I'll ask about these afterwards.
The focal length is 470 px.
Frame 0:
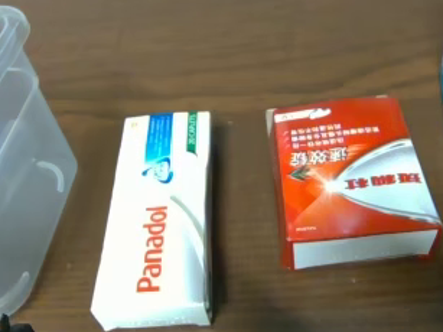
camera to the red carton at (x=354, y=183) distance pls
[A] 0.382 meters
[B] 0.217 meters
B
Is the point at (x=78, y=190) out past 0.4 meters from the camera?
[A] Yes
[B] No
B
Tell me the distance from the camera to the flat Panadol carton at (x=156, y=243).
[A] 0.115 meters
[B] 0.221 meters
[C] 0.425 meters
B
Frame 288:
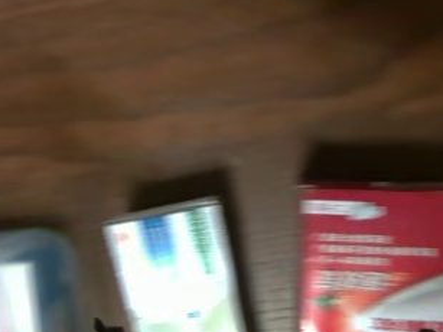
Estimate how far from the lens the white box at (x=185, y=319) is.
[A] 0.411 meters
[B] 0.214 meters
B
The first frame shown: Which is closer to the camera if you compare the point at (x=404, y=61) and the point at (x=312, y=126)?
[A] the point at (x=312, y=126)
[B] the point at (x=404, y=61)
A
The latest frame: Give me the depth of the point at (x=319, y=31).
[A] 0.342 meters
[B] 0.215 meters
B
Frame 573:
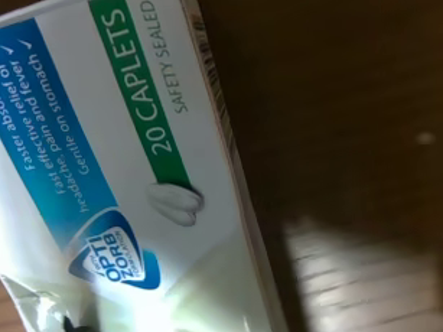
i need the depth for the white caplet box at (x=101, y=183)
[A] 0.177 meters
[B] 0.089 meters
B
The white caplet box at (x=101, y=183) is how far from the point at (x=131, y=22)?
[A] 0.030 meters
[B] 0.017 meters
A
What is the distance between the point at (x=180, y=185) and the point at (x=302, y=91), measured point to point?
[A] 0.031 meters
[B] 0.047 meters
A
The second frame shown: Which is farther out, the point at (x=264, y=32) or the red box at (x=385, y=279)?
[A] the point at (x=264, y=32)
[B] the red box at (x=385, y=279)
A
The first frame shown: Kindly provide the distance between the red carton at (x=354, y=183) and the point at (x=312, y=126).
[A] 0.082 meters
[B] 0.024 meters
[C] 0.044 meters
C
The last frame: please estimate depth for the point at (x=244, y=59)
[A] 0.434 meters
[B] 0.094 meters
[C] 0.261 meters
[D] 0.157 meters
B
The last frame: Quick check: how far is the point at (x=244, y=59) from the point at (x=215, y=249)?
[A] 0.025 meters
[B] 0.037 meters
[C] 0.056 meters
B
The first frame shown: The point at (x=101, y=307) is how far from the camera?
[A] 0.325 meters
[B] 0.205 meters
B
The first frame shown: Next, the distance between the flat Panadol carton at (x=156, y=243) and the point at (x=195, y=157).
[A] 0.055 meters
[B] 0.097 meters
A
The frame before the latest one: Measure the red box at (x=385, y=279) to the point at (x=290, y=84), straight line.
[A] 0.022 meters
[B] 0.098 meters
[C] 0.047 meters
B
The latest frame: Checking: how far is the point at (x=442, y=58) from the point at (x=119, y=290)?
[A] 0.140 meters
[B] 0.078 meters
B
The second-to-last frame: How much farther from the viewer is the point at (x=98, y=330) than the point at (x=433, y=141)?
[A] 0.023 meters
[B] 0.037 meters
B
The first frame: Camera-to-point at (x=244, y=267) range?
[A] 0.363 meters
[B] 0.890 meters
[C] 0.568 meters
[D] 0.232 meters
D
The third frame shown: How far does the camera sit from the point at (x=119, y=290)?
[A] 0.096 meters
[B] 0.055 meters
A
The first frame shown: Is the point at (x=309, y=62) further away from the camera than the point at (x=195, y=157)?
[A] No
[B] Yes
B
